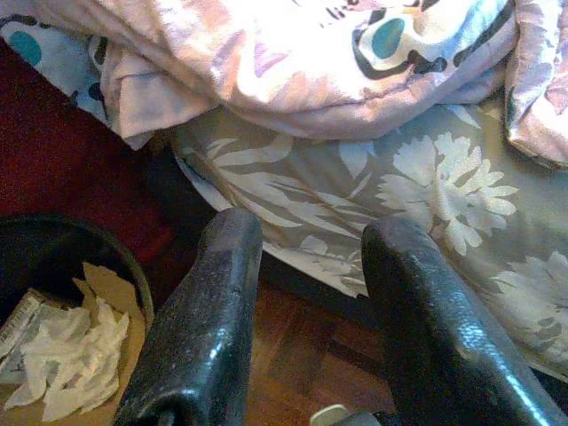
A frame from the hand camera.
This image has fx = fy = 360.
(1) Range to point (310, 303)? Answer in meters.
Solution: Looks like 0.646 m.
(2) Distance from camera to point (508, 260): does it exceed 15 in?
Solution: No
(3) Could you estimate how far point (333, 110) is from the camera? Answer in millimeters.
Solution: Around 240 mm.
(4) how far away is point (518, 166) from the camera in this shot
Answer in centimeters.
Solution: Somewhere near 26.3 cm.
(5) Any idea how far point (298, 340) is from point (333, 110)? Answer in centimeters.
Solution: Roughly 47.3 cm in a straight line.
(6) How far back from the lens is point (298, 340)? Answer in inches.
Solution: I'd estimate 24.3 in.
